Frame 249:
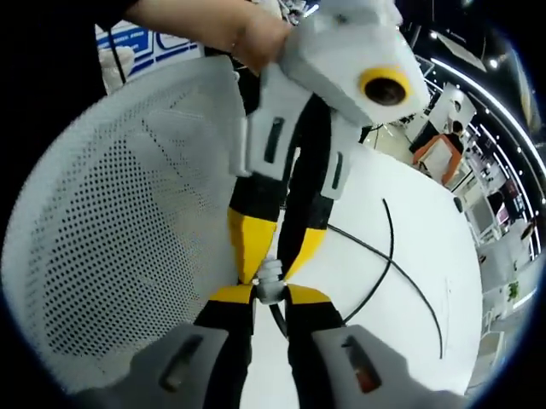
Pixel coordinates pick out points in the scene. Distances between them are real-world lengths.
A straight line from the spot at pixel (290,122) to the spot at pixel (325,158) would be 36 millimetres long.
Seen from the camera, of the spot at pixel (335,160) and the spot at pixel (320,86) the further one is the spot at pixel (335,160).
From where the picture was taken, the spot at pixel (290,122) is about 89 millimetres away.
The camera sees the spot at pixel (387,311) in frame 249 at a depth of 243 millimetres.
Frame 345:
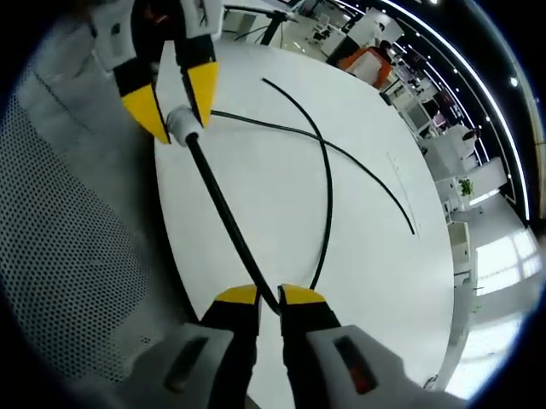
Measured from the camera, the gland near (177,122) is 93 millimetres away.
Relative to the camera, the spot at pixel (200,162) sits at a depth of 92 millimetres.
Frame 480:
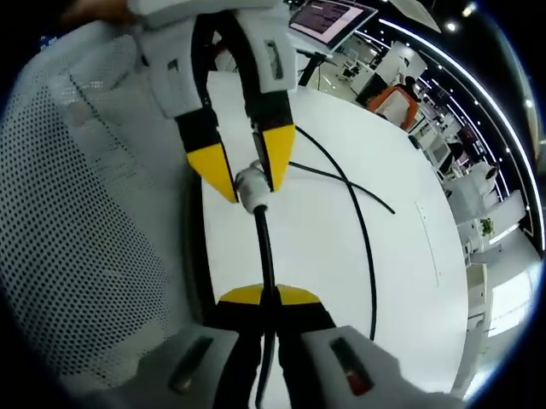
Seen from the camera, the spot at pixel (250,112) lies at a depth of 95 millimetres.
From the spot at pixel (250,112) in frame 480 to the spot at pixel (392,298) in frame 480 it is 358 millimetres.
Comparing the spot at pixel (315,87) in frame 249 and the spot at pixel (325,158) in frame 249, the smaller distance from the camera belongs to the spot at pixel (315,87) in frame 249.
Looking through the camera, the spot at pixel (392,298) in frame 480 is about 248 millimetres away.
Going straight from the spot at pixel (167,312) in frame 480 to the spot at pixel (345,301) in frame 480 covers 230 millimetres.
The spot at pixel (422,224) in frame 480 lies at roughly 395 millimetres from the camera.
